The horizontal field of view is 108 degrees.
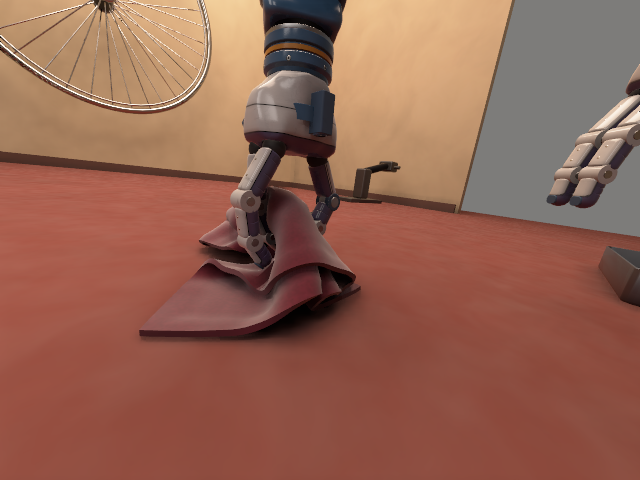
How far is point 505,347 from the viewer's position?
0.558 feet

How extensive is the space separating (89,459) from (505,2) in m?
2.201

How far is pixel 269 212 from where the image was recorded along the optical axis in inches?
8.25

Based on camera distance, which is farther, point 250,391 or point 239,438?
point 250,391

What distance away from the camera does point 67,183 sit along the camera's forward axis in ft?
2.539

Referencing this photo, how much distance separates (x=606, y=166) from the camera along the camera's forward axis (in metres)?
0.197

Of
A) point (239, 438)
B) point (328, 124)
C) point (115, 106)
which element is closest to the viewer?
point (239, 438)

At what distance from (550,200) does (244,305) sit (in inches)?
12.03

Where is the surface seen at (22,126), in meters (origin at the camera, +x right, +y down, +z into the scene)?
(-1.742, -0.665, 1.376)

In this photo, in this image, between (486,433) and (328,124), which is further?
(328,124)

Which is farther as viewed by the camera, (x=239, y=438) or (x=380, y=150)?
(x=380, y=150)

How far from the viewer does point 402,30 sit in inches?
68.87

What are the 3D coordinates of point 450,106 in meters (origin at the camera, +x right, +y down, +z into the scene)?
(0.871, -0.891, 1.568)

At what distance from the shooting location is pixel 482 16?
4.618ft

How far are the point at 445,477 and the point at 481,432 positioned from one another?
0.032m

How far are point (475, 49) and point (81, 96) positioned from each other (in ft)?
7.758

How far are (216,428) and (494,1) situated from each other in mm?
2202

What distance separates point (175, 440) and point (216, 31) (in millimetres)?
2662

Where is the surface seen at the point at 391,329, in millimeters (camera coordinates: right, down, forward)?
(53, 67, 175)

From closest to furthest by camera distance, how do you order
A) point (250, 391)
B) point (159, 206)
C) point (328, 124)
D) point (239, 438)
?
point (239, 438) → point (250, 391) → point (328, 124) → point (159, 206)

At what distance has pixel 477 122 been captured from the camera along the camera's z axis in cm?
147.0

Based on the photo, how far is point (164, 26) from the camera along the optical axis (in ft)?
5.130

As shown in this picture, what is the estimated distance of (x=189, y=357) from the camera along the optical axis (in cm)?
12.8
